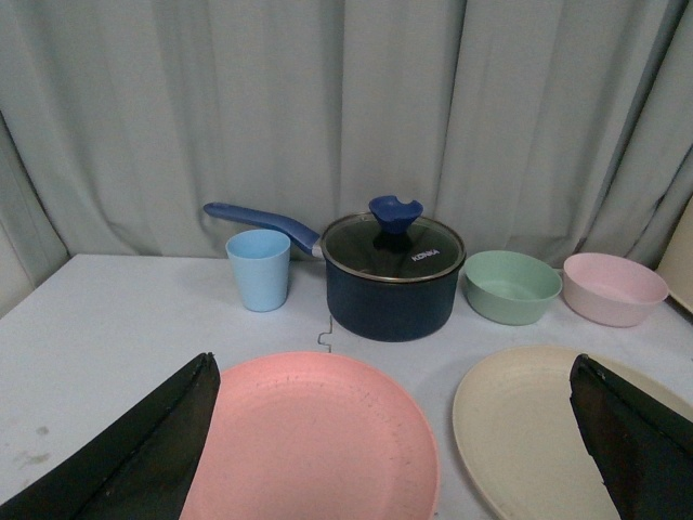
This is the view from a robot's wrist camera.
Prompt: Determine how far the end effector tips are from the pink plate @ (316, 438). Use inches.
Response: ~12.4 in

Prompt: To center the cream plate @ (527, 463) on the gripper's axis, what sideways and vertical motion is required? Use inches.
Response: right by 5.7 in, down by 10.1 in

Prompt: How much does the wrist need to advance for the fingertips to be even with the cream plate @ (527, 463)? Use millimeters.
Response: ~154 mm

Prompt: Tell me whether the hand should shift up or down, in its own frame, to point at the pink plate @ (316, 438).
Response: down

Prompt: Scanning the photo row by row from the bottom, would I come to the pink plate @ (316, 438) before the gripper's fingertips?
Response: yes

